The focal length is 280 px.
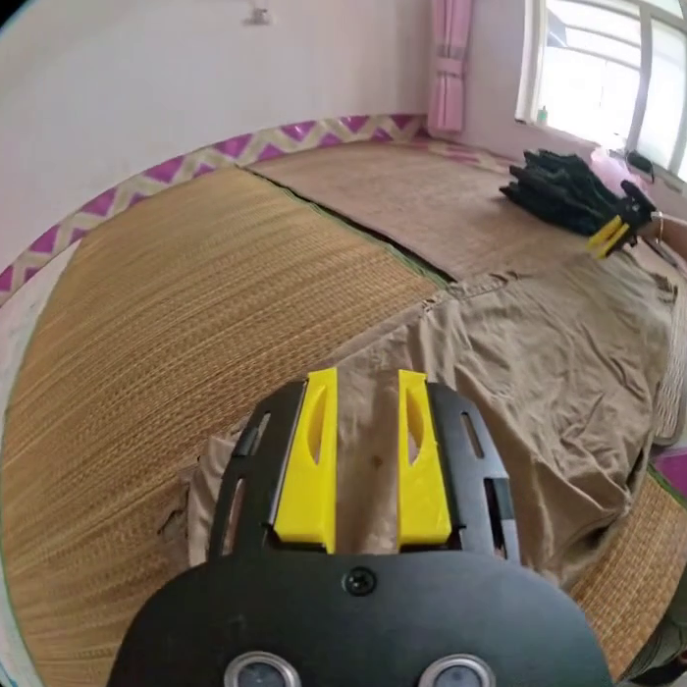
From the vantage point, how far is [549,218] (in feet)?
3.050

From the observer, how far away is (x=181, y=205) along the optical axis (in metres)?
1.295

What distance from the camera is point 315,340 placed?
20.70 inches

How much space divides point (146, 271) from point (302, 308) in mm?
661

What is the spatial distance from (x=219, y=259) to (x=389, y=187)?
0.848 m

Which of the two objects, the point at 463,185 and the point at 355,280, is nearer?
the point at 355,280

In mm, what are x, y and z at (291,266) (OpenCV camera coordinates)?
(-137, -203, 714)

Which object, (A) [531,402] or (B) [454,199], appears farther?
(B) [454,199]

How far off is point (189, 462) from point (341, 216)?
879 mm

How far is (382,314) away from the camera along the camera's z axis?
56.1 cm

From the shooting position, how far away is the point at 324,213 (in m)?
0.961

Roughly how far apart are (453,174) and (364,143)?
121.6 cm

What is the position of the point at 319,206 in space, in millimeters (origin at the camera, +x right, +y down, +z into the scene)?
(-101, -540, 1029)

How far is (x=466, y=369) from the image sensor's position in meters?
0.438

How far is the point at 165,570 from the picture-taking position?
259 mm

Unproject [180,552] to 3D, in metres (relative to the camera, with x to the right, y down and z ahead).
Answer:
(-0.239, 0.283, 0.281)

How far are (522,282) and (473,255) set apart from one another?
0.163m

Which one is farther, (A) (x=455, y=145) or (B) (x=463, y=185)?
(A) (x=455, y=145)

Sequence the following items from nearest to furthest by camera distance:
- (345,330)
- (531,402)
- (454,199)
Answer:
1. (531,402)
2. (345,330)
3. (454,199)

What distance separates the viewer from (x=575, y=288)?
2.026 ft

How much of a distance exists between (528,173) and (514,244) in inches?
20.87

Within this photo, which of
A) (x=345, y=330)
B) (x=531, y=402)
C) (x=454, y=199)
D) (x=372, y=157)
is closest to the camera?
(x=531, y=402)

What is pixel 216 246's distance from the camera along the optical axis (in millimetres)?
855
